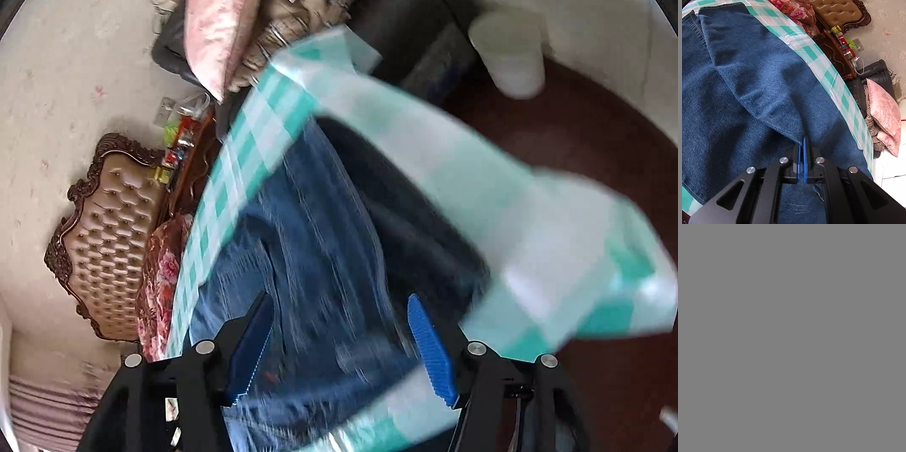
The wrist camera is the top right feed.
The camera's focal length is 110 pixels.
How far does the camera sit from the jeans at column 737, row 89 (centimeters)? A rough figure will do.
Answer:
~14 cm.
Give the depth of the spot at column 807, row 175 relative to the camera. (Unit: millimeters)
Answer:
~70 mm.
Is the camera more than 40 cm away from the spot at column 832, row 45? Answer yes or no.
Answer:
Yes.
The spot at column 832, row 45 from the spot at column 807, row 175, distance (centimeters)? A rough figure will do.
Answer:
~104 cm.
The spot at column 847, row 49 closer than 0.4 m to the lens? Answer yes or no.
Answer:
No.
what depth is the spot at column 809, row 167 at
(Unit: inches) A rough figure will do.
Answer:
~3 in.
